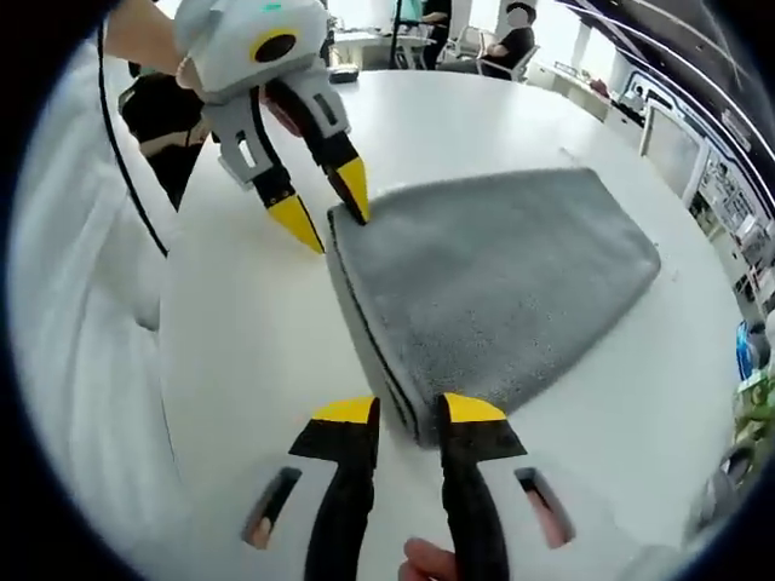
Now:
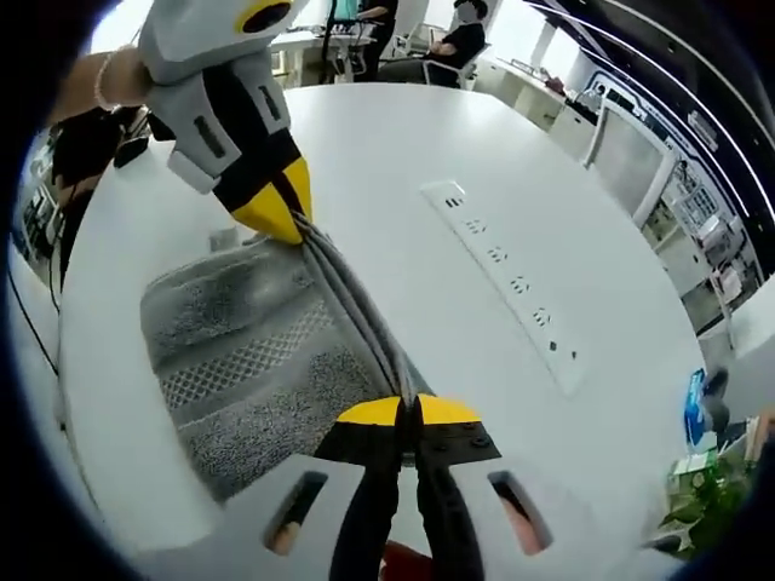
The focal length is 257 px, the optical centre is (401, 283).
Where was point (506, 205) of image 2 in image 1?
[606, 167]
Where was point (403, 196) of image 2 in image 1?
[555, 148]
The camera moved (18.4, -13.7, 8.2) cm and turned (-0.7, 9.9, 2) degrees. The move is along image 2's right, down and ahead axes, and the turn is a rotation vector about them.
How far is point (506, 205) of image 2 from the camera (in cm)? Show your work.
Same point in image 1: (606, 167)
Lens distortion: too large to triangulate
Depth ≈ 31.7 cm
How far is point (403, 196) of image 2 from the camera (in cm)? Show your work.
Same point in image 1: (555, 148)
Lens distortion: too large to triangulate
Depth ≈ 27.9 cm
